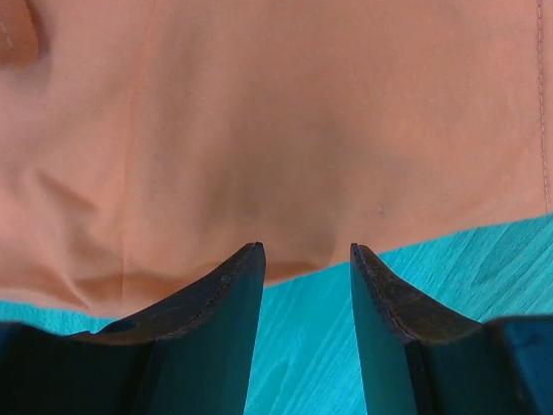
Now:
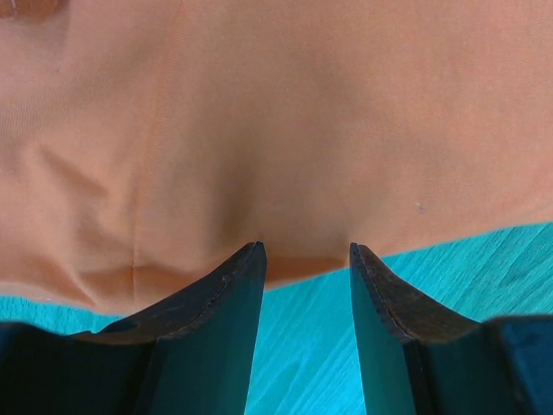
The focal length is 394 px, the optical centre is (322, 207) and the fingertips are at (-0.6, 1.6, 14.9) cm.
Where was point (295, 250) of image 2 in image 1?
[270, 255]
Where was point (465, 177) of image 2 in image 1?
[420, 182]
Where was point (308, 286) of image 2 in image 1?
[287, 289]
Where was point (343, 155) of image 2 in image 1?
[303, 167]
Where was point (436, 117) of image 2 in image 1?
[384, 128]
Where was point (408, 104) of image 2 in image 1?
[357, 118]
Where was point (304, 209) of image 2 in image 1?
[274, 217]
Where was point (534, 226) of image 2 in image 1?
[497, 226]
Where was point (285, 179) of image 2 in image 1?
[253, 191]
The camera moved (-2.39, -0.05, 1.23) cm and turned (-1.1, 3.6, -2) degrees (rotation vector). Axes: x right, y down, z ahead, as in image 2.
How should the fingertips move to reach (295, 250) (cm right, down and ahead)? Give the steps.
In image 1: (270, 255)
Lens distortion: small
With the camera's turn undone = (270, 255) rotated by (1.1, -3.6, 2) degrees = (243, 246)
Parallax in x = 243 - 295 = -52 px
Pixels from centre = 243 - 322 = -79 px
Depth = (focal length × move right - pixels from centre × move ahead) / parallax = (394 × (-2.39) - (-79) × 1.23) / (-52) = (-941.66 - (-97.17)) / (-52) = -844.49 / (-52) = 16.2 cm
Right of the camera = (x - centre x) × depth / focal length = (295 - 322) × 16.2 / 394 = -1.1 cm
Down from the camera = (y - centre y) × depth / focal length = (250 - 207) × 16.2 / 394 = 1.8 cm
From the fingertips = (right, down, depth) - fingertips = (-1.1, 1.8, 16.2) - (-0.6, 1.6, 14.9) = (-0.5, 0.2, 1.3) cm
Is that point where the fingertips would close? maybe
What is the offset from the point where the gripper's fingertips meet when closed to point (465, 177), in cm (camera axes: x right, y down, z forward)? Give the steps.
In image 1: (420, 182)
Lens distortion: small
With the camera's turn undone = (420, 182) rotated by (1.1, -3.6, 2) degrees = (395, 178)
Parallax in x = 395 - 465 = -70 px
Pixels from centre = 395 - 322 = 73 px
Depth = (focal length × move right - pixels from centre × move ahead) / parallax = (394 × (-2.39) - 73 × 1.23) / (-70) = (-941.66 - 89.79) / (-70) = -1031.45 / (-70) = 14.7 cm
Right of the camera = (x - centre x) × depth / focal length = (465 - 322) × 14.7 / 394 = 5.3 cm
Down from the camera = (y - centre y) × depth / focal length = (177 - 207) × 14.7 / 394 = -1.1 cm
From the fingertips = (right, down, depth) - fingertips = (5.3, -1.1, 14.7) - (-0.6, 1.6, 14.9) = (5.9, -2.7, -0.2) cm
Is that point where the fingertips would close? no
